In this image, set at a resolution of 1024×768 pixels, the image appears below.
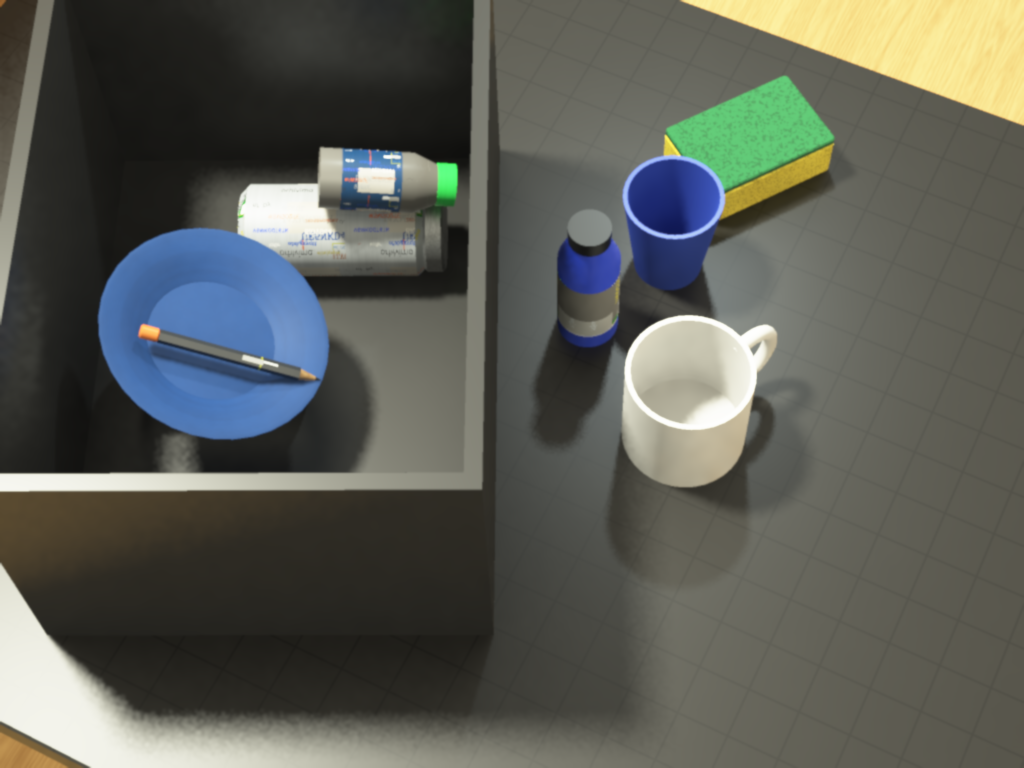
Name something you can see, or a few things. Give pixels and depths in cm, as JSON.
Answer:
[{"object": "jar", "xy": [342, 234], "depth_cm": 132.7}, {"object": "pencil", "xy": [224, 353], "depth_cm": 123.3}]

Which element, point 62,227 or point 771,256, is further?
point 771,256

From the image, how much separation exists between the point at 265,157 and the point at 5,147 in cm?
20.6

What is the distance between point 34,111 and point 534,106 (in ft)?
1.385

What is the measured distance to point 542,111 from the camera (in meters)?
1.454

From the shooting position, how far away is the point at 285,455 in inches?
51.47

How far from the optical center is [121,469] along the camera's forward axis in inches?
51.36

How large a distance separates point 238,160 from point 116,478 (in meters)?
0.439

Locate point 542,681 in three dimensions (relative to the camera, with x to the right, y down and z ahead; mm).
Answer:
(20, 196, 1224)

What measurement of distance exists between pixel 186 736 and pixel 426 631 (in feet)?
0.558

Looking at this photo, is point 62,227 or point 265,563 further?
point 62,227

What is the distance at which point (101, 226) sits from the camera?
4.463ft

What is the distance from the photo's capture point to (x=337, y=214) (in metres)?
1.327

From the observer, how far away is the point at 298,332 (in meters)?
1.272

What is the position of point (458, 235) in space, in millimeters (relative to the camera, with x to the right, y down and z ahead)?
(-40, -111, 1395)

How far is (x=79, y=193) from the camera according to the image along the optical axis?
1.297 metres

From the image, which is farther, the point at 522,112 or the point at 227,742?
the point at 522,112

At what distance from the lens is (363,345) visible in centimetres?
135.0
